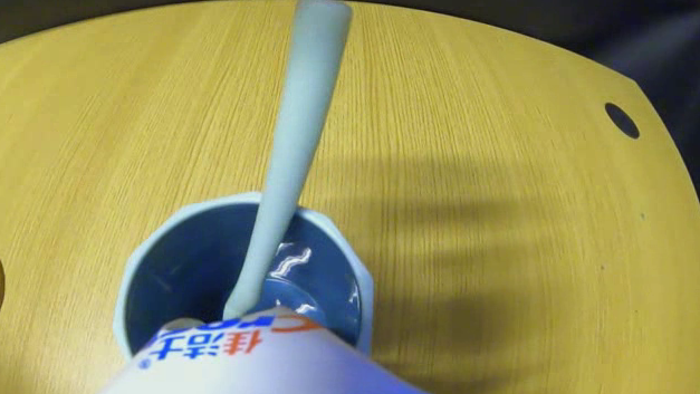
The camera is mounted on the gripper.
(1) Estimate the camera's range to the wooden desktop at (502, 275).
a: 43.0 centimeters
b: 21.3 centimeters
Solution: b
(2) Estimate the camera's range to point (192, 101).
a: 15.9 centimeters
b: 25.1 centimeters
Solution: b
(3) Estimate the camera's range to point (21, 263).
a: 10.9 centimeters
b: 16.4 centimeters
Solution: b
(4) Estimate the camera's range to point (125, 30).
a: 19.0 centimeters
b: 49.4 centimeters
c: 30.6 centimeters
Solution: c
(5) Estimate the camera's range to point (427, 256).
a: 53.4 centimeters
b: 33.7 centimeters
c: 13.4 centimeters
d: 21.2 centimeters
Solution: d
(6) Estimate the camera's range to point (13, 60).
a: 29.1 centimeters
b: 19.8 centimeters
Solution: a
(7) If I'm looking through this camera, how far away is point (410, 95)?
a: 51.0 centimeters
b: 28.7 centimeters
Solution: b
